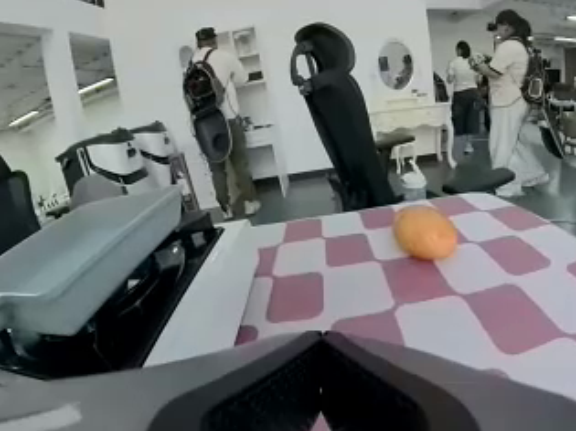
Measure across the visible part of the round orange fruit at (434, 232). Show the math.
Actual span ≈ 7.6 cm
Edges: (394, 232), (458, 232)
Span in pixels = 458 − 394 = 64 px
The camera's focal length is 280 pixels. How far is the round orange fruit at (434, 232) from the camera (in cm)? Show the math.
Distance from the camera = focal length × actual span ÷ span in pixels = 280 × 7.6 ÷ 64 = 33.2 cm
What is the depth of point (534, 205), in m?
1.997
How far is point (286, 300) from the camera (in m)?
0.310
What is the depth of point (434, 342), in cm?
21.8
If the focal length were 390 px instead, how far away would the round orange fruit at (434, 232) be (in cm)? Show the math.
Distance from the camera = focal length × actual span ÷ span in pixels = 390 × 7.6 ÷ 64 = 46.3 cm
